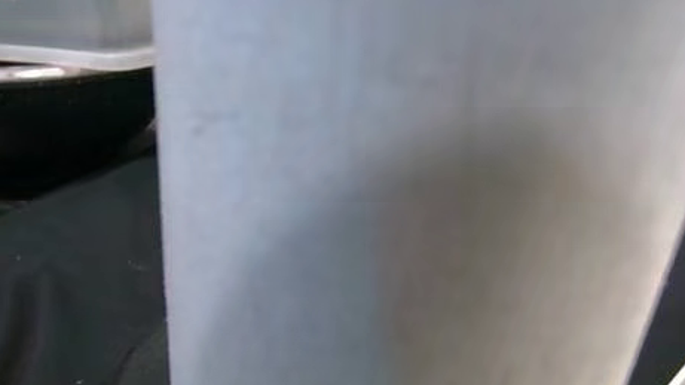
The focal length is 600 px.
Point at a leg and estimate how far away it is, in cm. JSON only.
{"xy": [388, 257], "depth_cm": 5.1}
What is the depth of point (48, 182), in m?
0.44
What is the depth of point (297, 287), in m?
0.05
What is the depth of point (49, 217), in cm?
37.8
